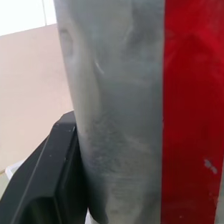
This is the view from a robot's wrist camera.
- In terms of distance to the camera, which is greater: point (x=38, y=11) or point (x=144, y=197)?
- Between point (x=38, y=11) and point (x=144, y=197), the greater distance from the camera belongs to point (x=38, y=11).
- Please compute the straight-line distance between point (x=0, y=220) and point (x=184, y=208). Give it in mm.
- Measured point to point, point (x=0, y=220) and point (x=184, y=208) are 39 millimetres apart.
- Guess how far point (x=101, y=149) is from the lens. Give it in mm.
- Relative to the camera, point (x=101, y=149) sits at a depth of 61 millimetres.
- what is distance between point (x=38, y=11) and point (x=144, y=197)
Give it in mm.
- The 3D distance between point (x=38, y=11) and point (x=144, y=197) comes to 646 millimetres.
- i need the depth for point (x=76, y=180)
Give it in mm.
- From the lens, point (x=76, y=180) is about 69 millimetres away.
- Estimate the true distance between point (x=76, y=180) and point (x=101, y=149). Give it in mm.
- A straight line from point (x=76, y=180) to point (x=101, y=149) would be 13 millimetres long.
